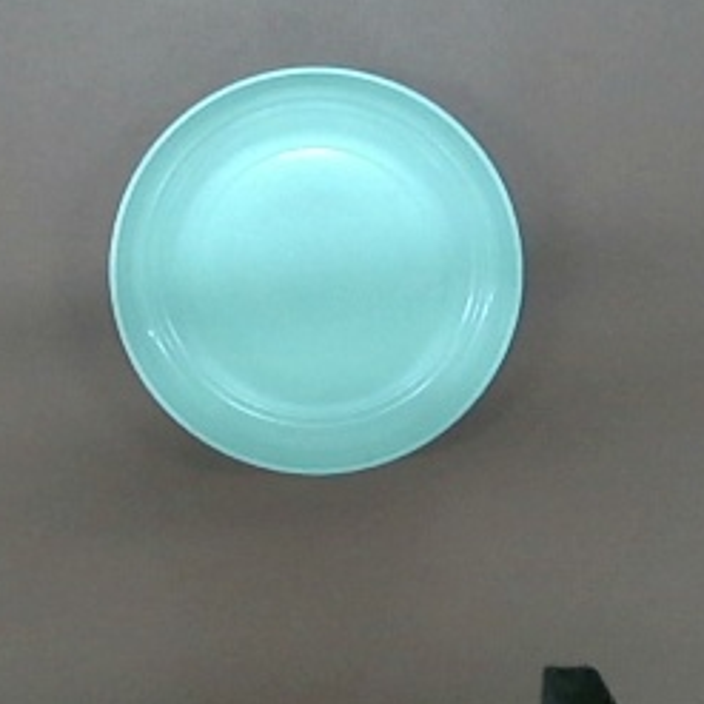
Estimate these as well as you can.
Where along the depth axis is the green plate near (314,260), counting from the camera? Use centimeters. 54.7 centimeters
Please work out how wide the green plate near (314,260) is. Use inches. 7.7 inches
